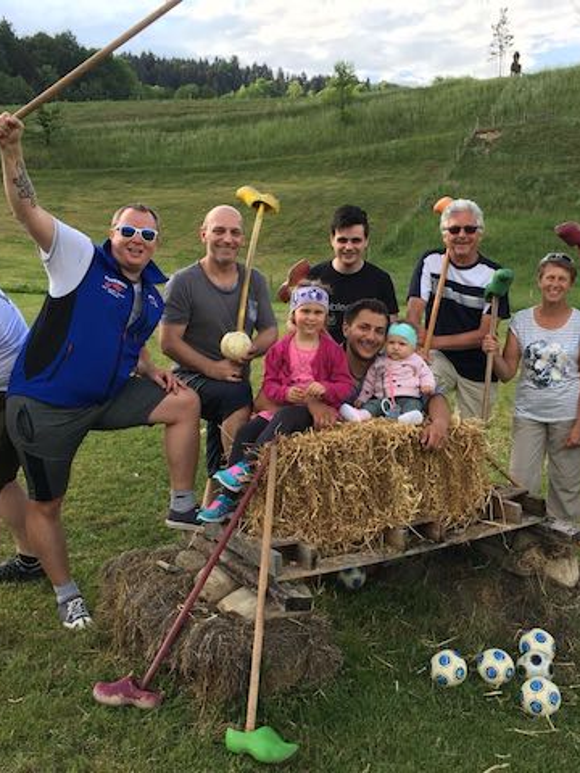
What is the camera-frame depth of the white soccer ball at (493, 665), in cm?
428.1
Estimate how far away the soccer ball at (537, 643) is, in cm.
449.2
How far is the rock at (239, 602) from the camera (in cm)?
422.7
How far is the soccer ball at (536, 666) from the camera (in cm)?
434.4
